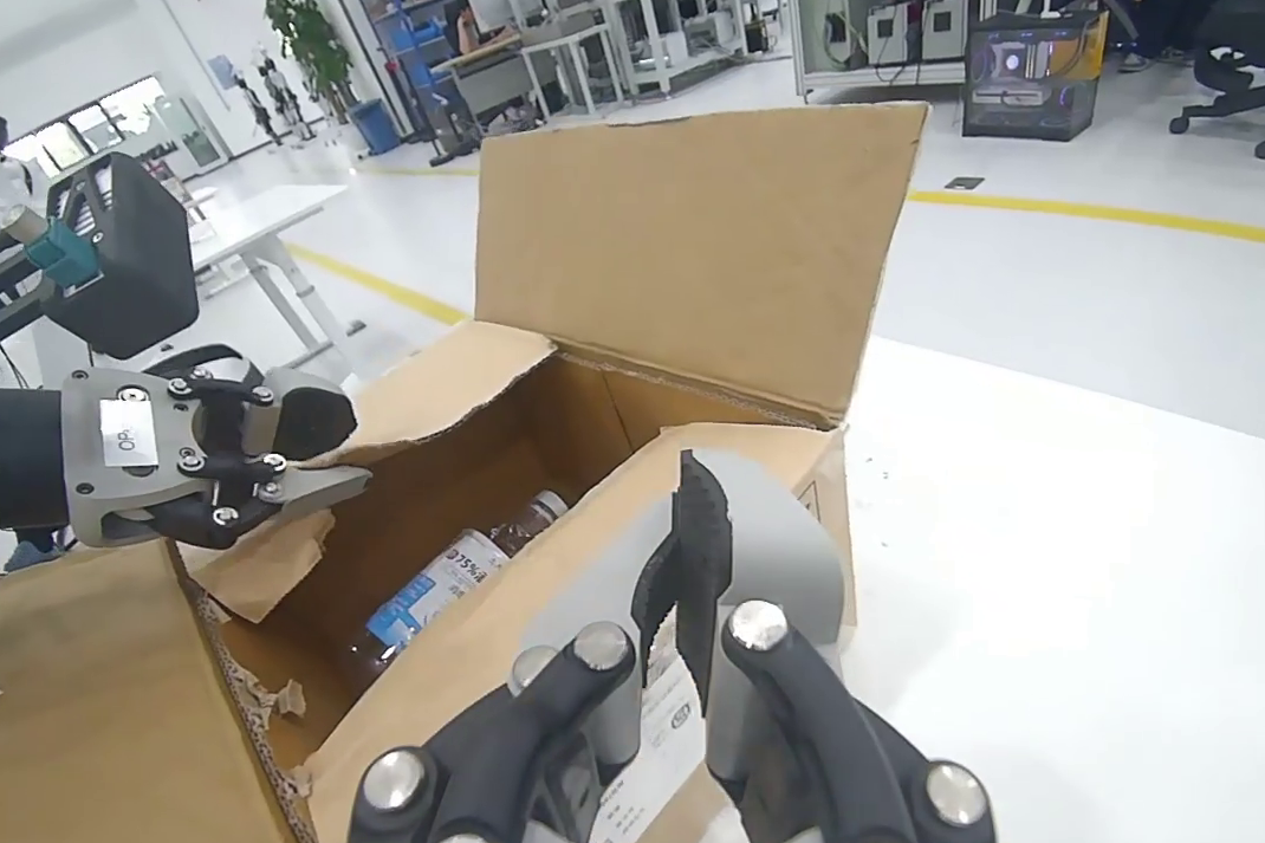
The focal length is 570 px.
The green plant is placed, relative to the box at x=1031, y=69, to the left in this shot.
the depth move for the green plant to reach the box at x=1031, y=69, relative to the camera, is closer
